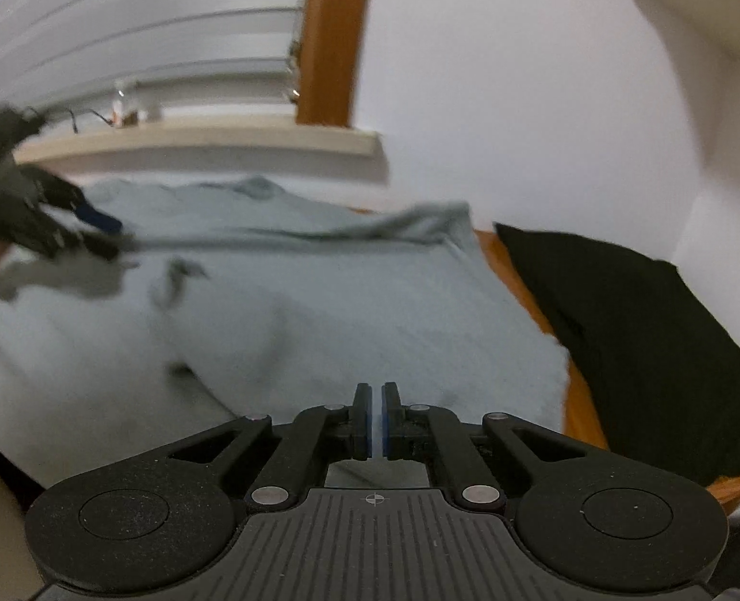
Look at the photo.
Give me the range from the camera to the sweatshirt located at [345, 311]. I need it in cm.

26.9 cm.

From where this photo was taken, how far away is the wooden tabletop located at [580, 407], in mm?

Roughly 212 mm from the viewpoint.

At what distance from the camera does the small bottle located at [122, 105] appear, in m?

About 0.428 m.

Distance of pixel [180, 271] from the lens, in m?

I'd say 0.284 m.

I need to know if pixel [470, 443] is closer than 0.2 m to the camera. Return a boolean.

True

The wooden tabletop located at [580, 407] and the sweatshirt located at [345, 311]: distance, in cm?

Straight line: 18.5 cm.

